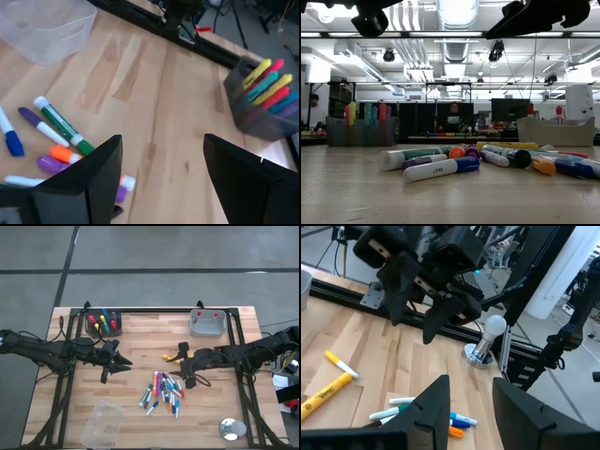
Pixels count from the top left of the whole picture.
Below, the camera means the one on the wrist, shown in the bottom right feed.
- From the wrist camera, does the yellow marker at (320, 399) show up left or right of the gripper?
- It's left for the yellow marker at (320, 399).
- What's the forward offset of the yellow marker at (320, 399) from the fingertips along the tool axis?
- Around 8 in forward.
